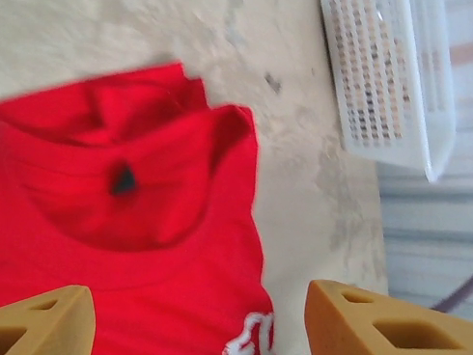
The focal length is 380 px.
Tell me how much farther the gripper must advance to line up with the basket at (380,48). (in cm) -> Approx. 36.9 cm.
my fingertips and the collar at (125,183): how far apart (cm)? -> approx 12.7 cm
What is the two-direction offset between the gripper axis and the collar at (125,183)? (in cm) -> Move the gripper 4.0 cm left and 3.3 cm down.
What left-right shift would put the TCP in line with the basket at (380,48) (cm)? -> Just about 20.9 cm right.
